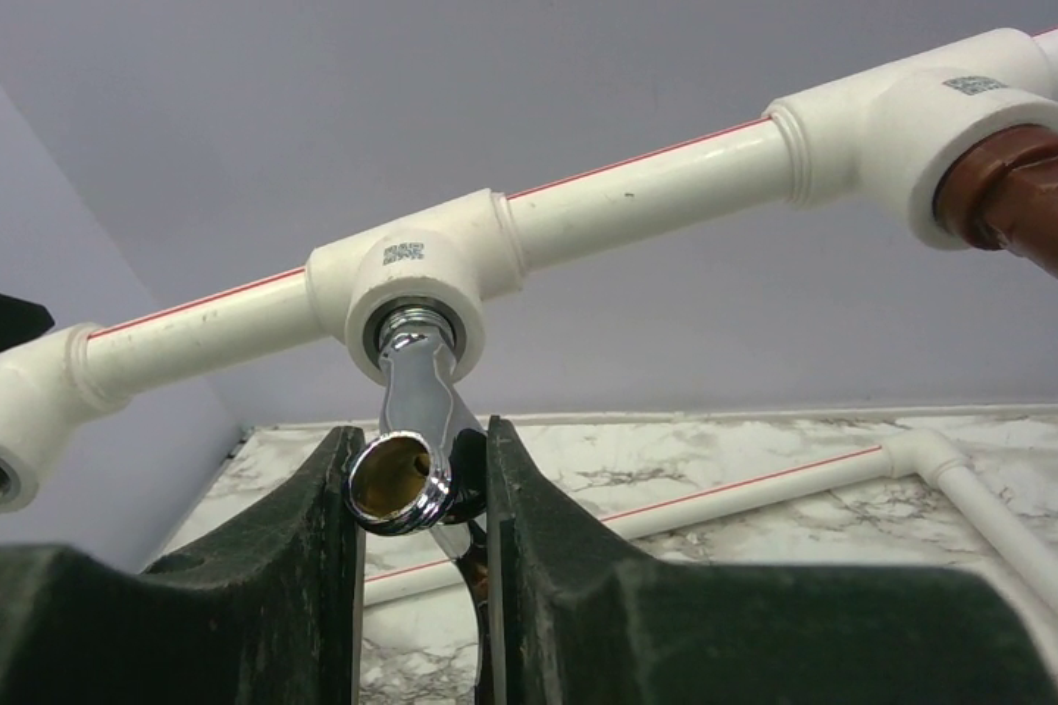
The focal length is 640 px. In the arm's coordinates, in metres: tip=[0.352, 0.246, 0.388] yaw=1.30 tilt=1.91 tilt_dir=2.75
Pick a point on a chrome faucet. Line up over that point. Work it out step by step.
Chrome faucet: pixel (418, 395)
Spot straight below the gripper: (426, 436)
Error right in the picture ≈ 0.004 m
Error up in the picture ≈ -0.006 m, ignoring height (the point only appears above the landing spot because of the viewpoint)
Picture right, in the arm's axes = (cos(yaw), sin(yaw)) = (cos(1.30), sin(1.30)) = (0.267, 0.964)
Picture up, in the arm's axes = (-sin(yaw), cos(yaw)) = (-0.964, 0.267)
Move = error right · picture right + error up · picture up = 0.004 · (0.267, 0.964) + (-0.006) · (-0.964, 0.267) = (0.007, 0.002) m
Target = tip + move = (0.352, 0.246) + (0.007, 0.002) = (0.359, 0.248) m
Distance to move = √(0.007² + 0.002²) = 0.007 m
Lined up before the move (within 0.02 m)? 0.007 < 0.02, so yes
